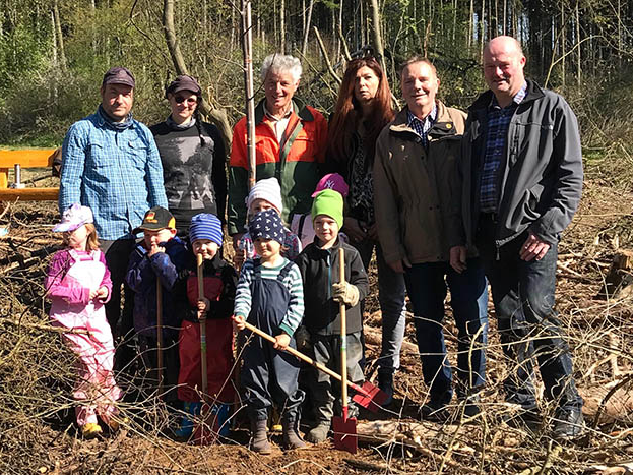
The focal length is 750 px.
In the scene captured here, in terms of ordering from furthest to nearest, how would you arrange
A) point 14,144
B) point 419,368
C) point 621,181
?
point 14,144 > point 621,181 > point 419,368

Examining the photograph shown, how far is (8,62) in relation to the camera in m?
30.9

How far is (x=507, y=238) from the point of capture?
3658 millimetres

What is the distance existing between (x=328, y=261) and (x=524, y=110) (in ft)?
4.22

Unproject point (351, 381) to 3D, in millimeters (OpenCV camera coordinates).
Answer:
(192, 804, 4181)

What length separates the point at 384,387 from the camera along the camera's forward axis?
454 centimetres

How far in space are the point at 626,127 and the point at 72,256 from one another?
11.9m

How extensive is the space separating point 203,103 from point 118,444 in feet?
10.8

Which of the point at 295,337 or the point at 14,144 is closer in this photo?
the point at 295,337

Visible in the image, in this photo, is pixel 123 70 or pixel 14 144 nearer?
pixel 123 70

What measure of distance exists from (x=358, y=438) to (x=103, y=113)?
7.96 ft

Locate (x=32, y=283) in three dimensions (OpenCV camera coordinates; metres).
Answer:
(-1.69, 0.27, 4.44)

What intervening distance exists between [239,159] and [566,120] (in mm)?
1933

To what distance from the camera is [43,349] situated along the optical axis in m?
3.74

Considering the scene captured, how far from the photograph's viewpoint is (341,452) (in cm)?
395

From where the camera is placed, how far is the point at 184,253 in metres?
4.33

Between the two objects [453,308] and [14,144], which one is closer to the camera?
[453,308]

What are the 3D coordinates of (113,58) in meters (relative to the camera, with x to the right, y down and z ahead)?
(-7.77, -6.83, 28.62)

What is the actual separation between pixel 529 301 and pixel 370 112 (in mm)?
1471

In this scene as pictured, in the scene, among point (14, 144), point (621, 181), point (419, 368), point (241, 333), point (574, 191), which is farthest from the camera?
point (14, 144)

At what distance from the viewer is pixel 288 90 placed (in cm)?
439

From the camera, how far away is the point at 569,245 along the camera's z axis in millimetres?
7386

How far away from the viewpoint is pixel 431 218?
4082 millimetres
